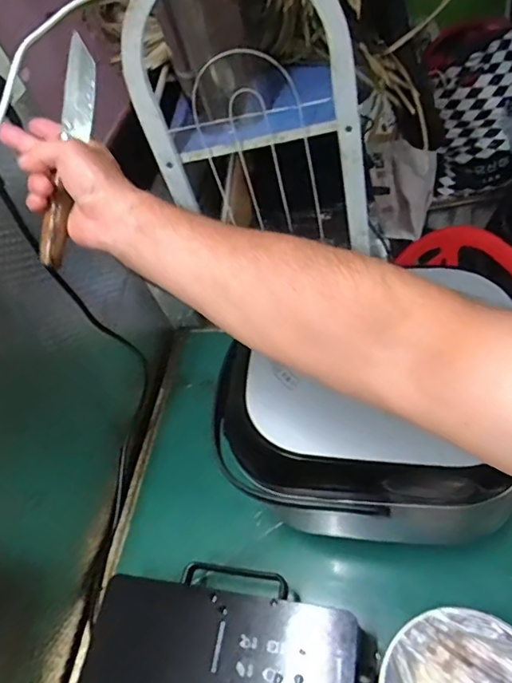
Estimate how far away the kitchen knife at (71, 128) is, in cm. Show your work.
Opposite edges: (86, 48), (53, 268)
Real size across the line of sight: about 19.7 cm
Size in the image = sqrt((86 - 53)^2 + (268 - 48)^2) = 222 px
Focal length: about 510 px
Distance = focal length * real size / size in the image = 510 * 19.7 / 222 = 45.3 cm
